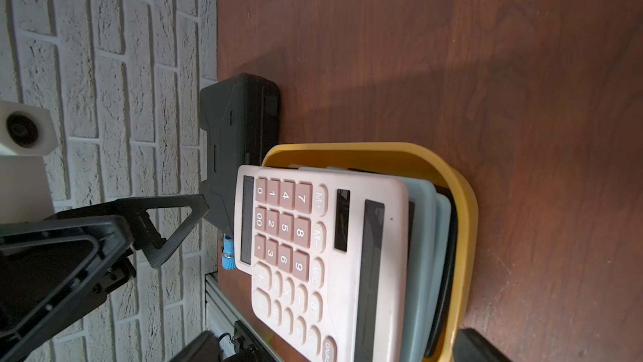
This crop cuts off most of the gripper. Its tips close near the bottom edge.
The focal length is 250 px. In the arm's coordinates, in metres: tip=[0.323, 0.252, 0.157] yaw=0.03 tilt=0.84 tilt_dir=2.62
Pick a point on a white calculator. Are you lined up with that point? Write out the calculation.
White calculator: at (320, 226)
Going straight down, the gripper lands at: (392, 311)
Offset right in the image ≈ -0.053 m
Offset up in the image ≈ 0.035 m
Image right, in the arm's axes = (cos(yaw), sin(yaw)) = (cos(0.03), sin(0.03)) = (1.000, 0.030)
Image up, in the arm's axes = (-sin(yaw), cos(yaw)) = (-0.030, 1.000)
Move = offset right × image right + offset up × image up = -0.053 × (1.000, 0.030) + 0.035 × (-0.030, 1.000) = (-0.054, 0.033) m
New position = tip + move = (0.323, 0.252) + (-0.054, 0.033) = (0.269, 0.285) m
Distance to move = √((-0.054)² + 0.033²) = 0.063 m
Lined up (within 0.02 m)? 0.063 ≥ 0.02, so no
